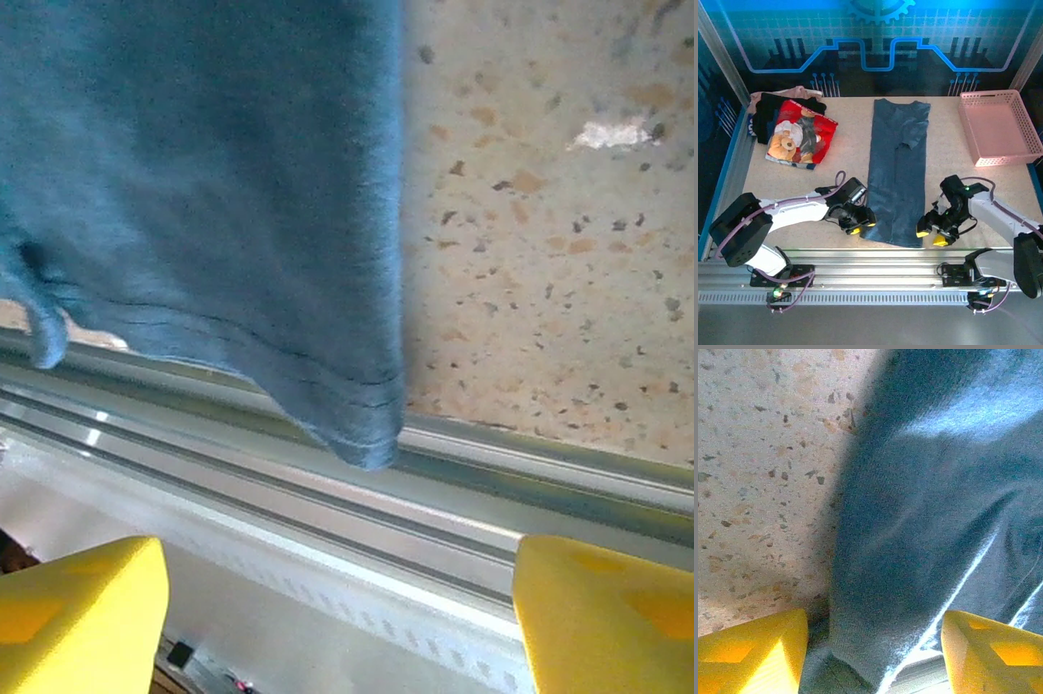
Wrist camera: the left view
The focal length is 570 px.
<question>For point [238, 210] and the metal rail at [560, 478], which is farther from the camera?</question>
<answer>The metal rail at [560, 478].</answer>
<question>Find the depth of the shirt at [155, 189]. (Unit: millimeters)</question>
<answer>115 mm.</answer>
<question>Distance from the shirt at [155, 189] to the metal rail at [560, 478]? (Unit: millimeters)</question>
<answer>124 mm.</answer>
